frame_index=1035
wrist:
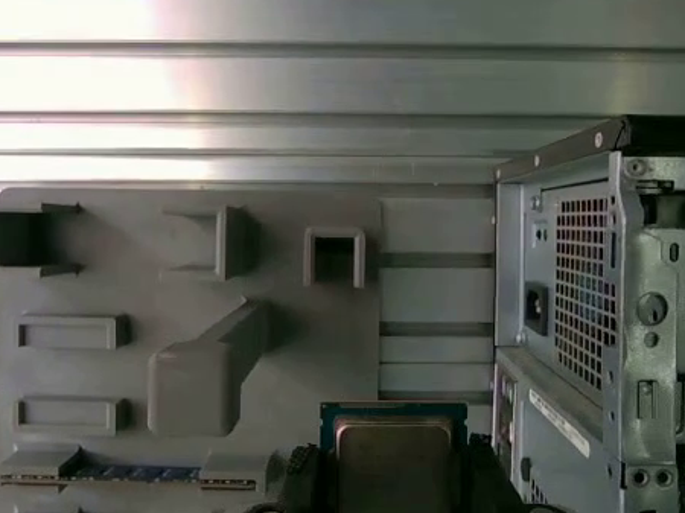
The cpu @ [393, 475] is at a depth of 5.9 in.
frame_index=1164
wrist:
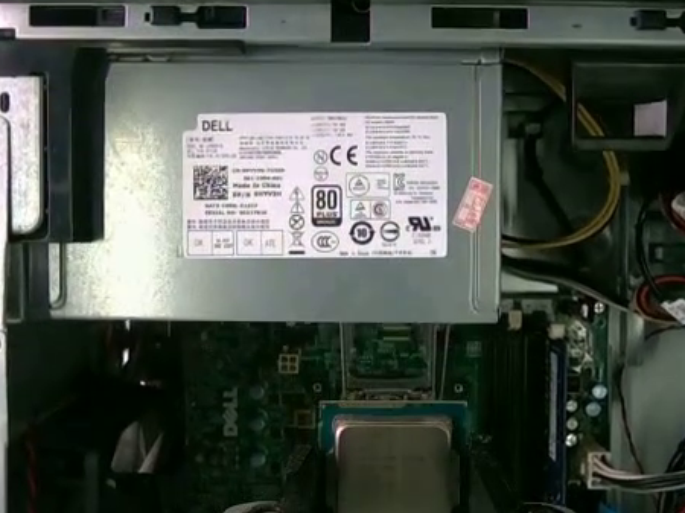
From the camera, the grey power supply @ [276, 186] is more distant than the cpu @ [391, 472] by 0.9 in.
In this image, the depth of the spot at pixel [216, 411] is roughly 12.9 in.
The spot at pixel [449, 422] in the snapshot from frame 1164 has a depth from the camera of 6.0 in.
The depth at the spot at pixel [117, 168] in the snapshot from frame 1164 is 7.0 in.
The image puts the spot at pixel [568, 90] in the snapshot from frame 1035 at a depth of 13.2 in.
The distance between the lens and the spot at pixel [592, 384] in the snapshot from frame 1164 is 12.5 in.
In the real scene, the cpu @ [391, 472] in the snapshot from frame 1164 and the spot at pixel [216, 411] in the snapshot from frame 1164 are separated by 7.6 in, point to point.
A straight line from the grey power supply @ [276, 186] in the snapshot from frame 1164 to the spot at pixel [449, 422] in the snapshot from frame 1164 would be 3.2 in long.
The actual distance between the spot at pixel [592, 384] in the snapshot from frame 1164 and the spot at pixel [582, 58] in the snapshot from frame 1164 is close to 8.0 in.
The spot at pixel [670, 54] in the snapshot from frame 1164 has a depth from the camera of 6.7 in.
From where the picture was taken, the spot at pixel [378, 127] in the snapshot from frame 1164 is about 6.9 in away.
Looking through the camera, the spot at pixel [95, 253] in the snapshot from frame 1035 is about 13.5 in away.
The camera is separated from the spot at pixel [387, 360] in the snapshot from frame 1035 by 13.7 in.
